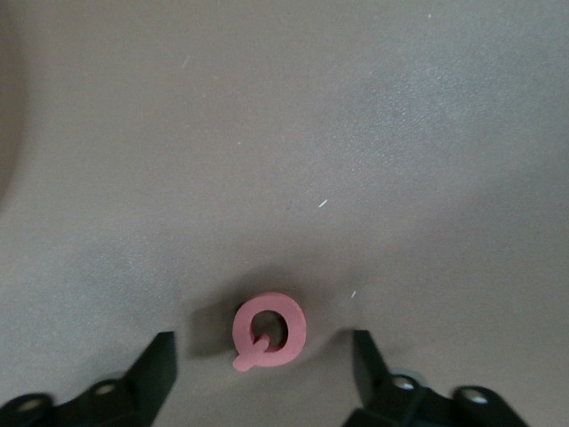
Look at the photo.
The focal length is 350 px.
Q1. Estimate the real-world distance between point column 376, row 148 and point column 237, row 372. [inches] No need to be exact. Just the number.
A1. 5

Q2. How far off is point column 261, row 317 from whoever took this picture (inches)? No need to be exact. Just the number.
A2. 6

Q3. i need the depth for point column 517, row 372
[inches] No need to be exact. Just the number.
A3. 6

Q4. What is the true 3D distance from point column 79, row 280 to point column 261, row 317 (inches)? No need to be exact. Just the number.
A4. 3

